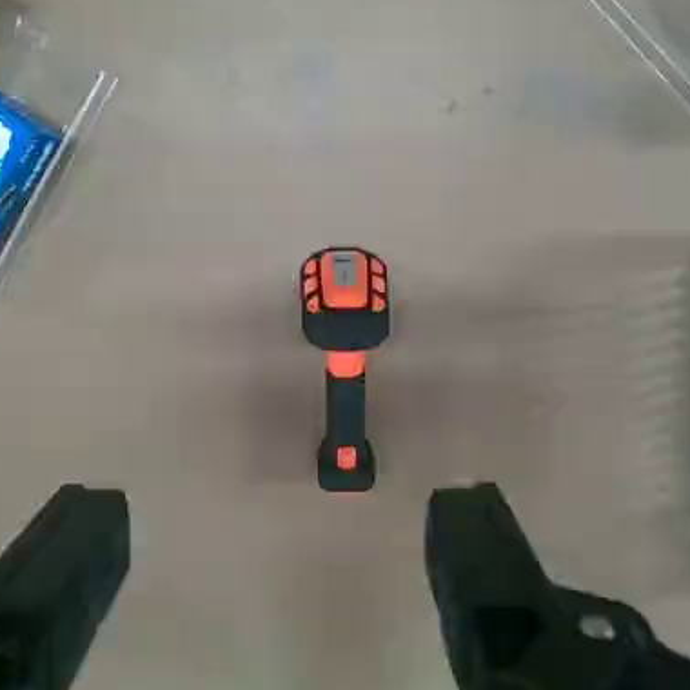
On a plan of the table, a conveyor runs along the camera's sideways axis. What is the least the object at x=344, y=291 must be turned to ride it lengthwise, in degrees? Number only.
90
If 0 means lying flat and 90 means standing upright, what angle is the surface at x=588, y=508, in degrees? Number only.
0
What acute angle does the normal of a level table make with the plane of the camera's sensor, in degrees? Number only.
75
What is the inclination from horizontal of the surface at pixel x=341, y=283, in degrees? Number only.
60
